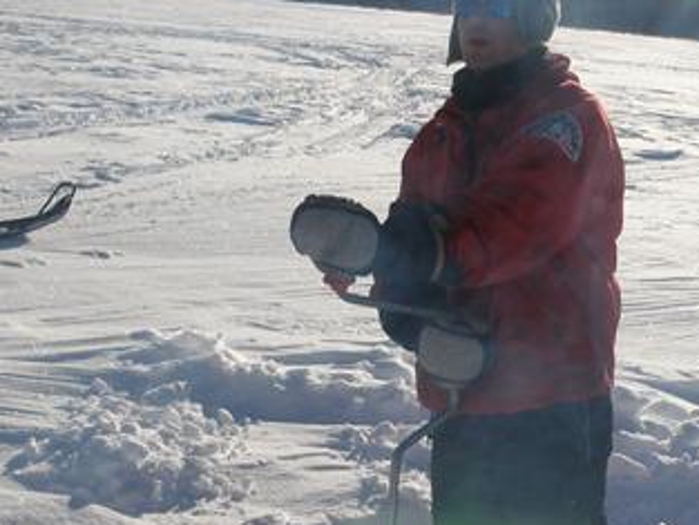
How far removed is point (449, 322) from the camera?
2.03 metres

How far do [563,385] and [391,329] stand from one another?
0.34 m

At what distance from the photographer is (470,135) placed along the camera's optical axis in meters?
2.11

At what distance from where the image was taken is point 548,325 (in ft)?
6.85

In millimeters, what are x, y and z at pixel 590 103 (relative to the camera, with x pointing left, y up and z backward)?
(-407, 268, -2018)

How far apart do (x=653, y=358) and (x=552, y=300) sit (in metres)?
2.53

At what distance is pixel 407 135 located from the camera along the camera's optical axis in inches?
403

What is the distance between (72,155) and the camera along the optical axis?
871 centimetres

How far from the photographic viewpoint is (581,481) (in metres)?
2.19

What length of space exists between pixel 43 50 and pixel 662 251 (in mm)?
9328

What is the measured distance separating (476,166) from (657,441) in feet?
5.17

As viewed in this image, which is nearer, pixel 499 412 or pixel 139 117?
pixel 499 412

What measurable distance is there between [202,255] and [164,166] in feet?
8.09

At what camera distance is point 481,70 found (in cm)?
210

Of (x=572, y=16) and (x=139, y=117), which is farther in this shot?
(x=572, y=16)

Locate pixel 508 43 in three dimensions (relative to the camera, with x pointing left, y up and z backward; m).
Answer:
(-0.27, 0.37, -2.07)

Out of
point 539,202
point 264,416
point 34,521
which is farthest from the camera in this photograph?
point 264,416

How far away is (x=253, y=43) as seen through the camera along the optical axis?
16.8 metres

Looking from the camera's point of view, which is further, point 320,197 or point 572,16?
point 572,16

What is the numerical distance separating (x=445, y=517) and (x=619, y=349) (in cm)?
244

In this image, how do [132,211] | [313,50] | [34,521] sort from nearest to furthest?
1. [34,521]
2. [132,211]
3. [313,50]

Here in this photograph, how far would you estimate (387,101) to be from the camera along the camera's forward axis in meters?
12.0

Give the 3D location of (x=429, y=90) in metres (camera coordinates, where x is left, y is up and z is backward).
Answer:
(-0.86, 1.81, -12.86)
